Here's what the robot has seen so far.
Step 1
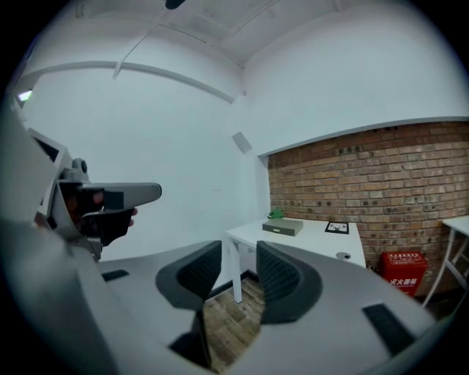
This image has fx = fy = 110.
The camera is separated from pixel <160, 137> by 0.693 m.
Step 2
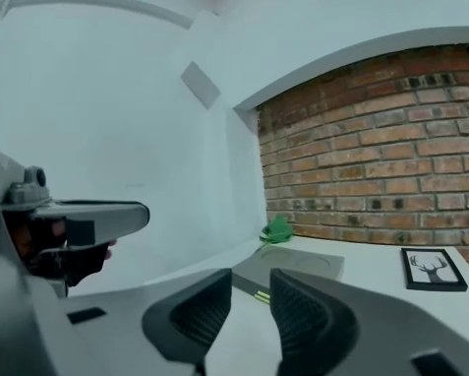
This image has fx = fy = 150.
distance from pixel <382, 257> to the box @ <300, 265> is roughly 0.281 m
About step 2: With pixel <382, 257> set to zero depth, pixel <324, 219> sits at 0.242 m.
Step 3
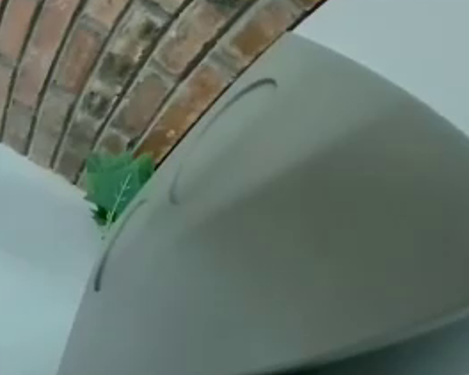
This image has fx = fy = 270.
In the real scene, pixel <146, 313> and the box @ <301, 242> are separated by 0.071 m, point to point.
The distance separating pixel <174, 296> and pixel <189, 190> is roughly 0.060 m.
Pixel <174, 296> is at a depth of 0.096 m.
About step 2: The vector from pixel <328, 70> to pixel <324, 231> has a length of 0.651 m.
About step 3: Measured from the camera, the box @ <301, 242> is 0.078 m away.
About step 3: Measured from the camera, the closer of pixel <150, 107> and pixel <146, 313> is pixel <146, 313>.
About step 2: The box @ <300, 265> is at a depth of 0.305 m.
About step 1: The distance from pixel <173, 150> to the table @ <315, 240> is 1.113 m.
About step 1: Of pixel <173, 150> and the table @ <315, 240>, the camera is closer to the table @ <315, 240>.
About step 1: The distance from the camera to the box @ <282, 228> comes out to 0.650 m.
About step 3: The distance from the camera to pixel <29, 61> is 0.360 m.
